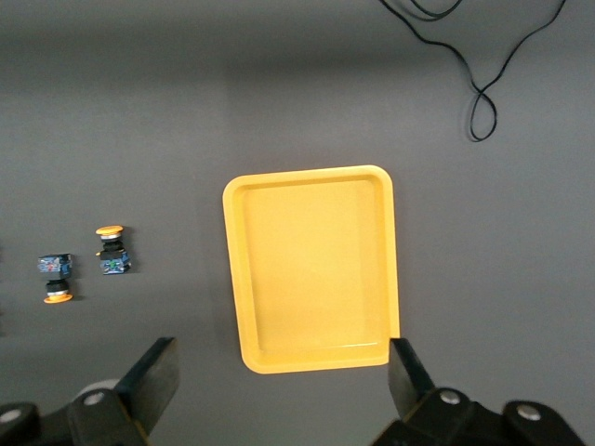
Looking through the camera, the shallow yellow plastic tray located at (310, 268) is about 60.8 cm away.
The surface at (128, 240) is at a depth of 61.0 cm.
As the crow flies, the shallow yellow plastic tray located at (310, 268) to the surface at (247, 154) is 21.5 cm.
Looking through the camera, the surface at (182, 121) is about 57.8 cm away.
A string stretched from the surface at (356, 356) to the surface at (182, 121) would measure 48.6 cm.
